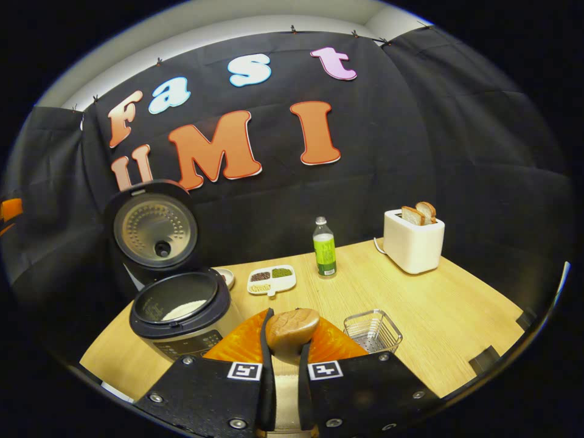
viewer distance to pixel 154,241: 14.4 in.
pixel 368,198 camera distance: 30.5 in.
true distance the wooden spoon at 289,328 to pixel 171,263: 17.1 in.
3D dist pixel 375,271 to pixel 266,98: 31.8 in.
